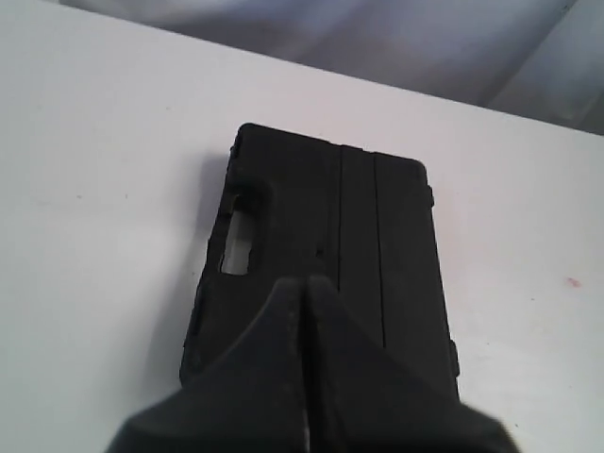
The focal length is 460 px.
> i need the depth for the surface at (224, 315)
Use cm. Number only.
35.1
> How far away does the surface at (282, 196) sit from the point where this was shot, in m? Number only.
0.438
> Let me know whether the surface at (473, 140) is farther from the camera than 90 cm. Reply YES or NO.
NO.
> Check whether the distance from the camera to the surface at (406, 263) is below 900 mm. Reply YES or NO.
YES.
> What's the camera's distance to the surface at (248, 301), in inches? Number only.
14.3
